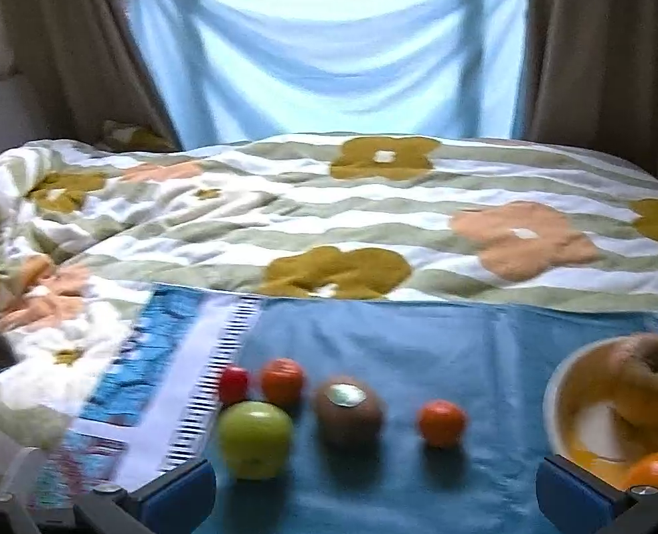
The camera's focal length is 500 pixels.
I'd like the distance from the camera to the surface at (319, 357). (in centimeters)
43.8 cm

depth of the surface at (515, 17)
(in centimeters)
141.4 cm

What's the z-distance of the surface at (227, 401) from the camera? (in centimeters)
38.8 cm

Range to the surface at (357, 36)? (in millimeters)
1531 mm

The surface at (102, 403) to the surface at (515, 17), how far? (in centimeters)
159.7 cm

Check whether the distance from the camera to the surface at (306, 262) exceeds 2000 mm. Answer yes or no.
no

